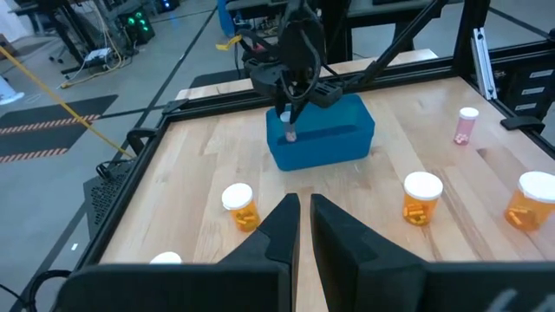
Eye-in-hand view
<question>What's the forward offset of the white cap at (422,185) from the fingertips along the tool axis (centimeters)? Format: JSON</question>
<answer>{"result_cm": 23}</answer>
<question>What left-right shift would put the TCP in line with the white cap at (422,185) (centimeters)? Format: JSON Use signs: + is left.</question>
<answer>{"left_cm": -17}</answer>
